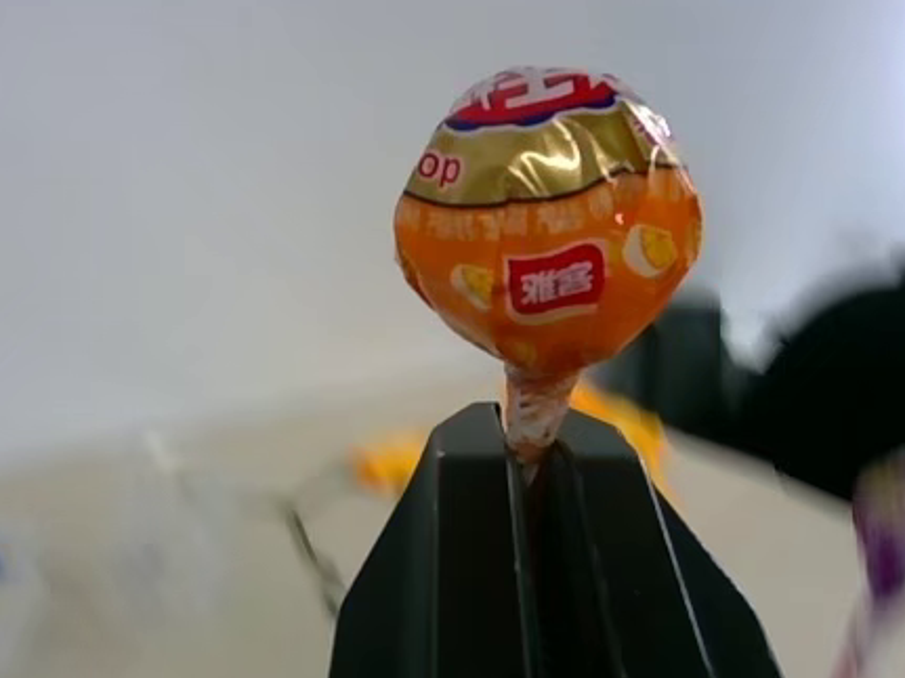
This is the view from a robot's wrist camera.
Looking at the picture, what's the actual width of the orange lollipop at [549, 208]?

1.1 in.

